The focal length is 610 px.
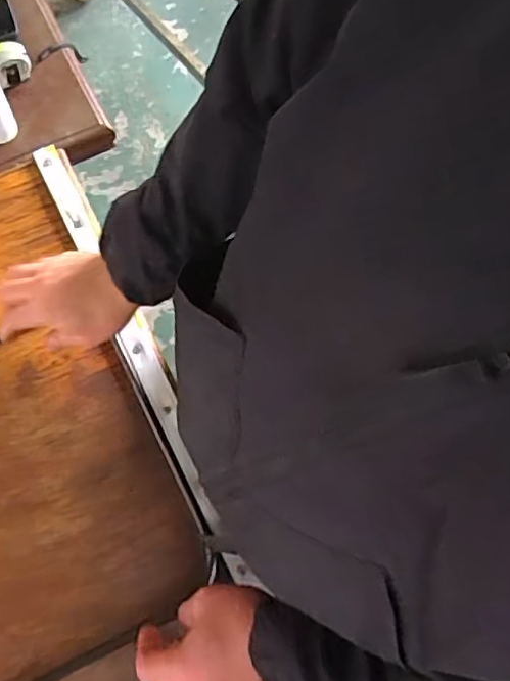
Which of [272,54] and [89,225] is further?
[89,225]

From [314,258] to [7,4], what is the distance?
2.419ft

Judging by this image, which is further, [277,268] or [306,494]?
[306,494]

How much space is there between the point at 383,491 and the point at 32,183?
59.7cm

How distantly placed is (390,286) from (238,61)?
0.240 meters

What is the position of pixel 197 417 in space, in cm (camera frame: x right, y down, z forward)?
(-4.3, 5.4, 45.6)

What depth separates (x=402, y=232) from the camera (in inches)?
9.80

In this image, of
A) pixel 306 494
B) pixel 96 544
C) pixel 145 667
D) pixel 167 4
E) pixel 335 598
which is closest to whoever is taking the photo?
pixel 306 494

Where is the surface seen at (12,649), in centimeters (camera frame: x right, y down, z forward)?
(-23.5, 29.4, 61.9)

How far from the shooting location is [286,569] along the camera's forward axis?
1.412 ft

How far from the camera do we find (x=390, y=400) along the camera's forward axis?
266 millimetres

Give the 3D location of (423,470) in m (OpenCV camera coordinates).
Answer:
(0.065, 0.049, 0.262)

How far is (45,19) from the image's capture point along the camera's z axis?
0.785 meters

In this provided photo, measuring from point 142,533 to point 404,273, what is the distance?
1.636 ft

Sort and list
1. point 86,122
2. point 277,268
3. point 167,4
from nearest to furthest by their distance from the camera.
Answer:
point 277,268
point 86,122
point 167,4

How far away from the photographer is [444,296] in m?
0.234

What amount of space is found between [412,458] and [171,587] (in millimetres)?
461

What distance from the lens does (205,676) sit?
53.6 centimetres

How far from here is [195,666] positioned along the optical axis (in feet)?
1.757

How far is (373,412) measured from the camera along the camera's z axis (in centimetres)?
27.8

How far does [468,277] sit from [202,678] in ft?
1.442

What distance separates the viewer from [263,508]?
409 mm

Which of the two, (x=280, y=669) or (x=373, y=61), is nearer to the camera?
(x=373, y=61)
